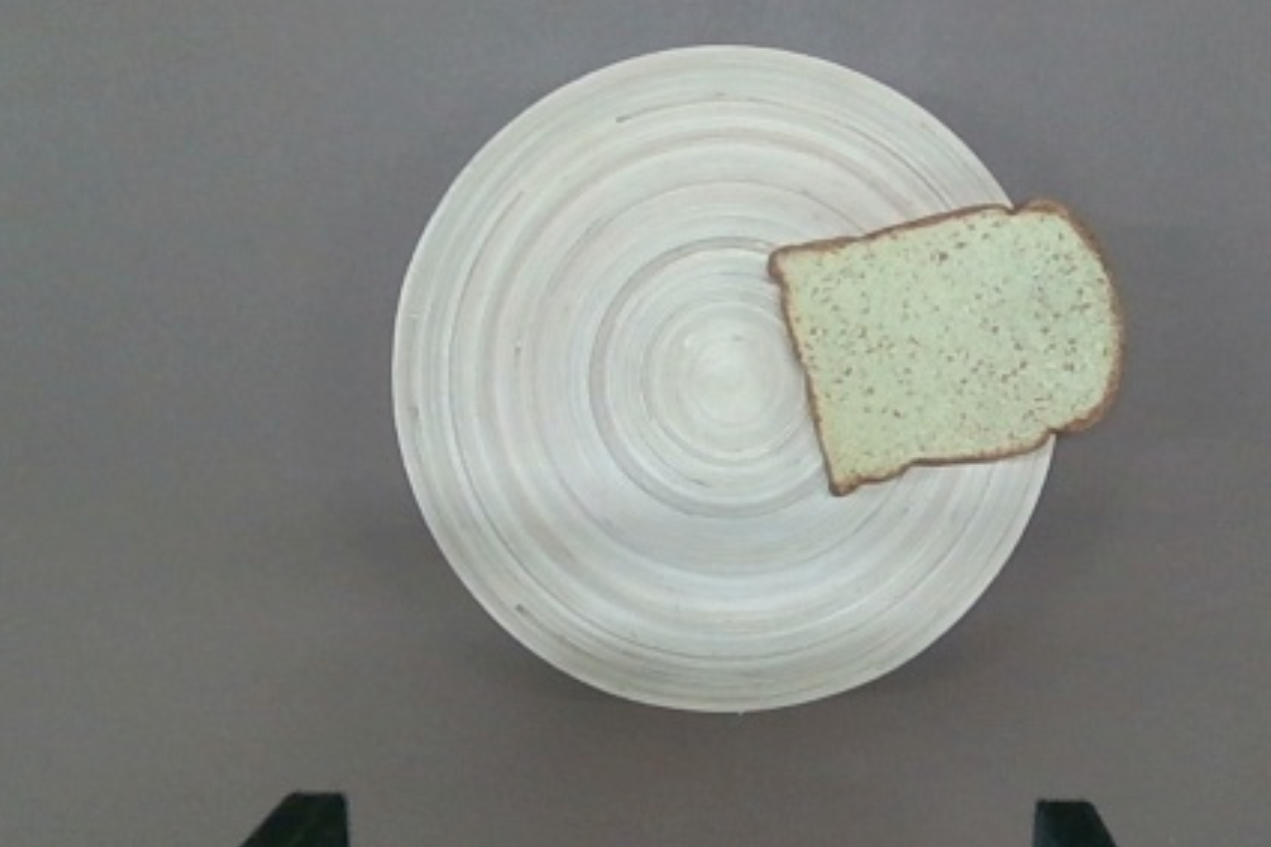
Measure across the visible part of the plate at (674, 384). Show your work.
Physical size: about 29.9 cm
Edge pixels: (655, 56), (766, 708)
Apparent size = sqrt((766 - 655)^2 + (708 - 56)^2) = 661 px
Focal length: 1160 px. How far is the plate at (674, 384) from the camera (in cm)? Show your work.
Distance from the camera = focal length * physical size / apparent size = 1160 * 29.9 / 661 = 52.5 cm
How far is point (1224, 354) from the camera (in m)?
0.553
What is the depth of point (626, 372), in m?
0.542
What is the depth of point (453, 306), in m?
0.518
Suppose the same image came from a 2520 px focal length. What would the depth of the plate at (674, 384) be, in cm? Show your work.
Distance from the camera = focal length * physical size / apparent size = 2520 * 29.9 / 661 = 114.0 cm
